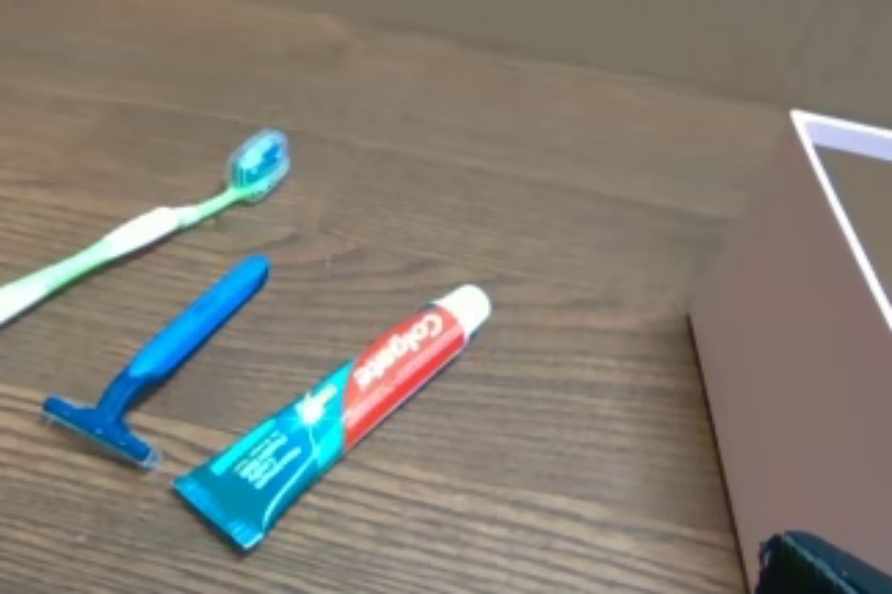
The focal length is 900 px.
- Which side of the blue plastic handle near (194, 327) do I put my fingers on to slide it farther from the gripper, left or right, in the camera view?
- Right
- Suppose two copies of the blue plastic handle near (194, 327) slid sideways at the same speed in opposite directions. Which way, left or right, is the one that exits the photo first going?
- Left
